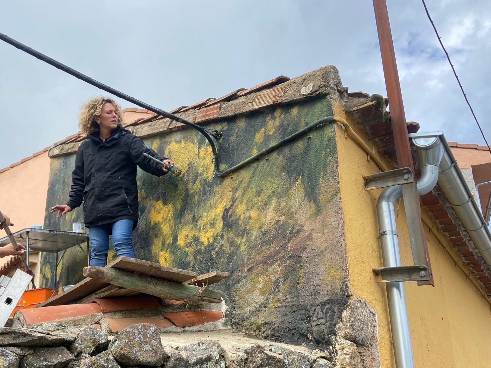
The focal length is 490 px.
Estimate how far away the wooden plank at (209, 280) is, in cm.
311.3
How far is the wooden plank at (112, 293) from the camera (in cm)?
297.1
